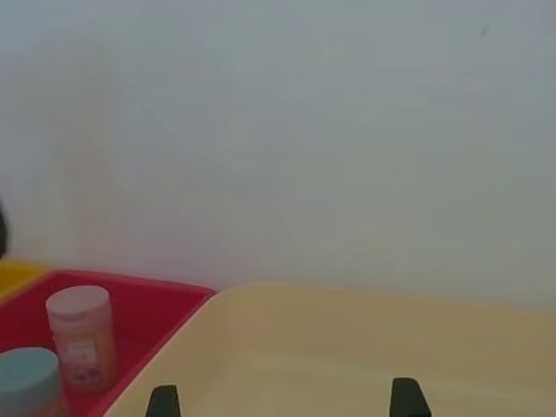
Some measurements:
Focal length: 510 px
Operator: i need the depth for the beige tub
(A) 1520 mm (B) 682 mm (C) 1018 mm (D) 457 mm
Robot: D
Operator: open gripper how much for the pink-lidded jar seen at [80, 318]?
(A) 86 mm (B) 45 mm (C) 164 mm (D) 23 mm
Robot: B
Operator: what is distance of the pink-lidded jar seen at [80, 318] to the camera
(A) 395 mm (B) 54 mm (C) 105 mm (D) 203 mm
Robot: A
